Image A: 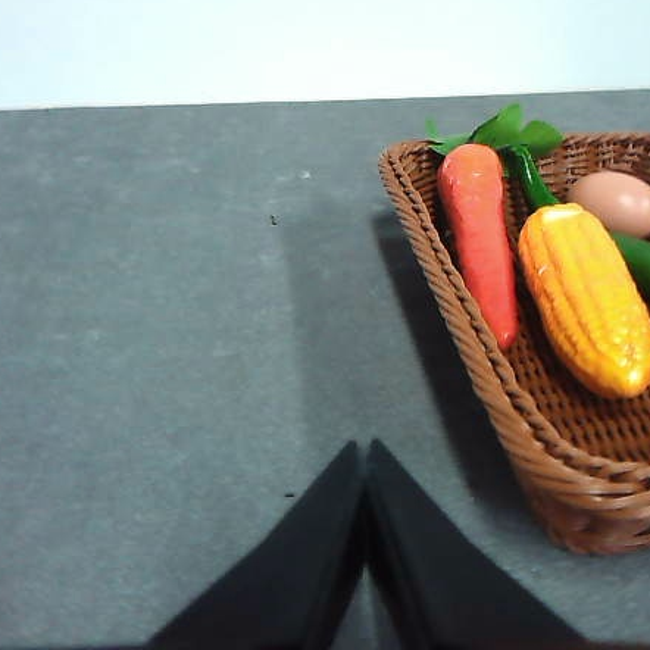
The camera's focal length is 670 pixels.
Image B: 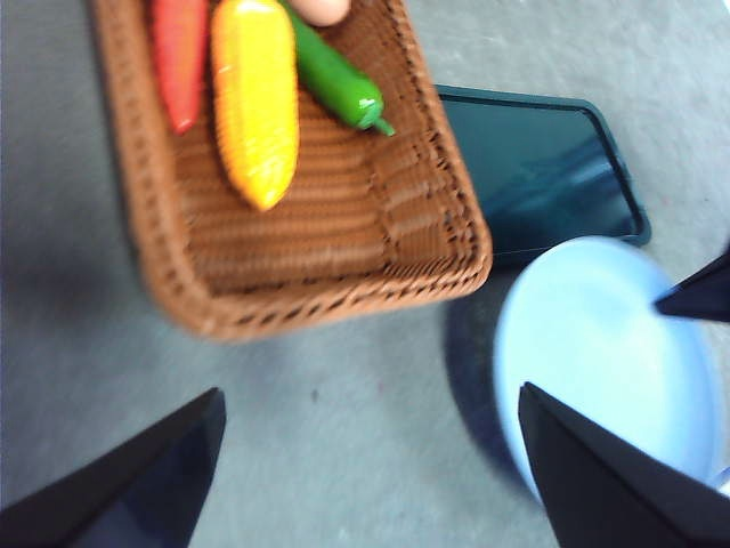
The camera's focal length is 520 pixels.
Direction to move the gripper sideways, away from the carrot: right.
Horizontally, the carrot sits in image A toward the right.
